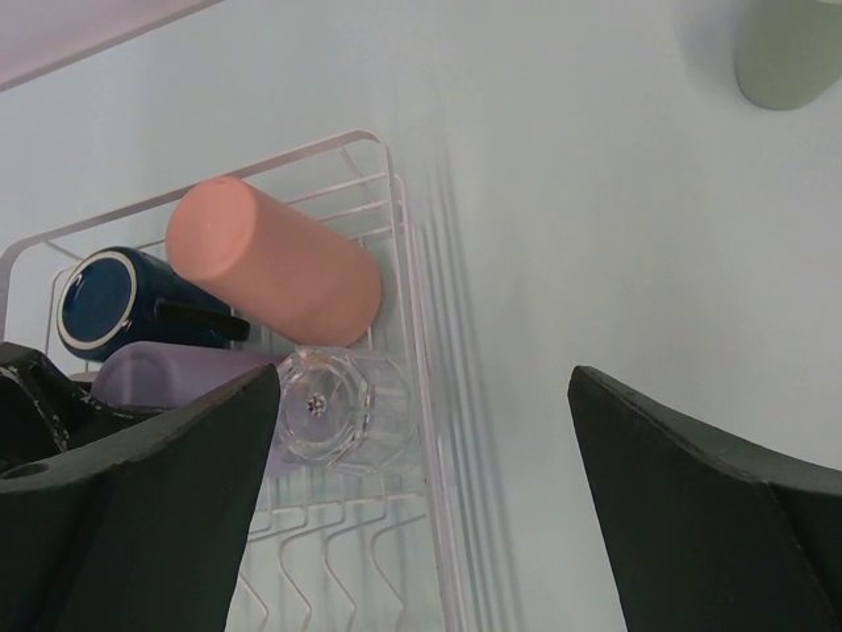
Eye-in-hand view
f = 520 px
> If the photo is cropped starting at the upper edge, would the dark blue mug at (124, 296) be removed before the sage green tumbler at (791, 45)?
No
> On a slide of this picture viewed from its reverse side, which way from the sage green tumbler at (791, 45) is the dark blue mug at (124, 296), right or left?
Right
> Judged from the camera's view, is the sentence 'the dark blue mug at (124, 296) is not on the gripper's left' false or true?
False
